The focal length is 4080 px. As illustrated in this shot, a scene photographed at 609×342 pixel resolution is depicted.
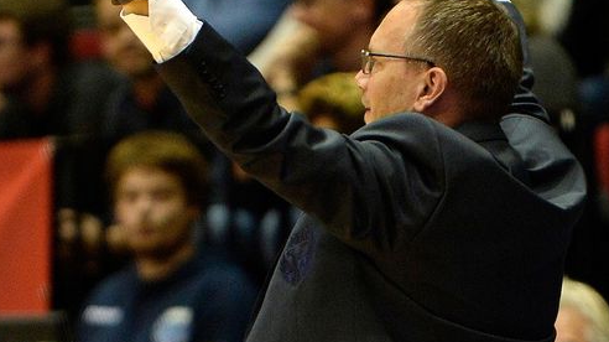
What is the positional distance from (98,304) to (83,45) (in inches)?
237

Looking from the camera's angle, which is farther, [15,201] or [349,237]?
[15,201]

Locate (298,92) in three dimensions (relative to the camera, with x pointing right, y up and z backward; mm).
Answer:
(-20, 289, -14992)

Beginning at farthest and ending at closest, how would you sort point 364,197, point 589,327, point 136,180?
point 136,180, point 589,327, point 364,197

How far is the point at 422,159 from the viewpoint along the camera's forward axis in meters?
7.29

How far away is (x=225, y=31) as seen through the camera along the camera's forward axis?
17.0m

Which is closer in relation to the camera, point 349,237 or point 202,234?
point 349,237

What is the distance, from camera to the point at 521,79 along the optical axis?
849cm

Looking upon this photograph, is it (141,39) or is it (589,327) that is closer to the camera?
(141,39)

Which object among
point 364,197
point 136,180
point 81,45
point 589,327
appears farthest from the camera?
point 81,45

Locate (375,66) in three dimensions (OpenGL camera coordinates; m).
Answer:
(0.14, 0.20, -7.80)

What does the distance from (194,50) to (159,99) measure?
991 centimetres

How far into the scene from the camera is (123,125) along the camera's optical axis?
16710 mm

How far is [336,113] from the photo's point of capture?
43.7 feet

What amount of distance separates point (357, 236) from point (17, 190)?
894 cm

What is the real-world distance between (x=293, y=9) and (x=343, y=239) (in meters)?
9.15

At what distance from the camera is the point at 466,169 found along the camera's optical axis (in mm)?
7347

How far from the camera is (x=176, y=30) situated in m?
6.99

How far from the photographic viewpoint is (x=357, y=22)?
49.5 ft

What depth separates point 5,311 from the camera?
1597 centimetres

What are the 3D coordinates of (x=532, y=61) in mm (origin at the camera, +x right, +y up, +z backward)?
(807, 387, -14404)

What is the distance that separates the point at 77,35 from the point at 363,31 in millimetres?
6273

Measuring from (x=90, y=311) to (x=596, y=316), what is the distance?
382cm
